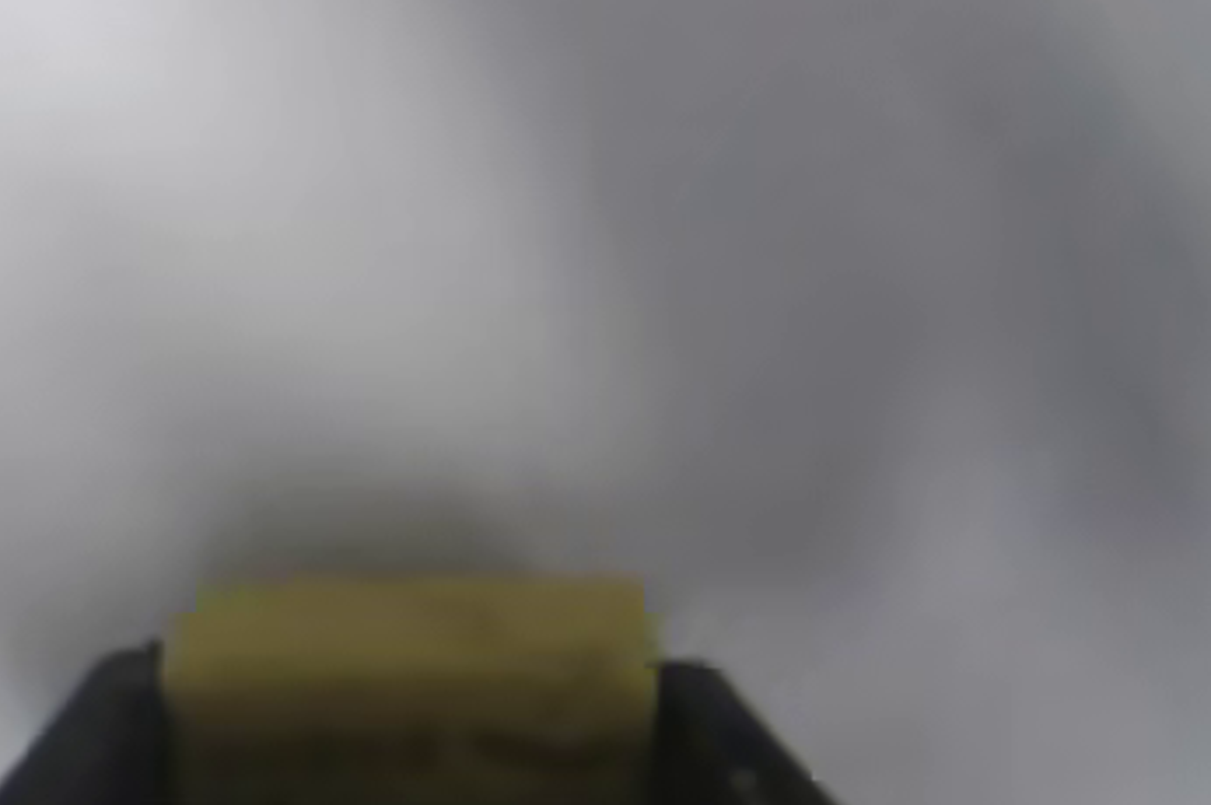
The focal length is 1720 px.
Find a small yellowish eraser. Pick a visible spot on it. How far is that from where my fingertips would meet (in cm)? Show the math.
Where the fingertips would meet: at (397, 774), depth ≈ 12.0 cm
Small yellowish eraser: at (407, 775), depth ≈ 10.7 cm
Forward = object depth − fingertip depth = 10.7 − 12.0 = -1.3 cm
Right of the fingertips ≈ 0.0 cm
Down from the fingertips ≈ -0.3 cm
Straight-line distance = √(forward² + right² + down²) = √((-1.3)² + 0.0² + (-0.3)²) = 1.3 cm
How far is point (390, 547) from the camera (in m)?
0.15
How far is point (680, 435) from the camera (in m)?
0.15
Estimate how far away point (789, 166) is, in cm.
13.9
